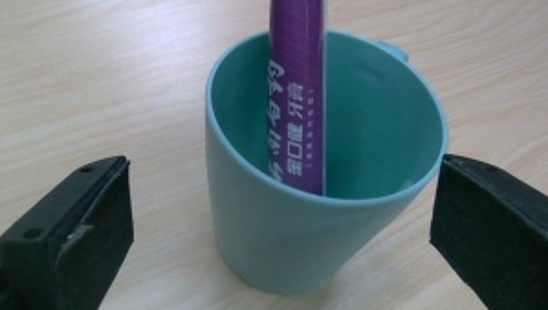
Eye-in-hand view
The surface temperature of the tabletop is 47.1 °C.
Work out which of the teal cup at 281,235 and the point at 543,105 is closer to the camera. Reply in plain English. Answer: From the camera's viewpoint, the closer of the teal cup at 281,235 and the point at 543,105 is the teal cup at 281,235.
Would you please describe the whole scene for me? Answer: A teal cup stands on a light wood-grain surface, with a purple item bearing white Chinese writing standing inside it. Black gripper fingers are visible on the left and right sides of the picture.
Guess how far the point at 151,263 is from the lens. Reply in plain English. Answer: The distance from the camera to the point at 151,263 comes out to 19.8 cm.
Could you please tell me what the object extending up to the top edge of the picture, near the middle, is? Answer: It is a purple toothpaste package with white Chinese writing on it.
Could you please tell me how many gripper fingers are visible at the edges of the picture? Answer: There are two gripper fingers visible.
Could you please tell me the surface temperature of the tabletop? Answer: 47.1 °C
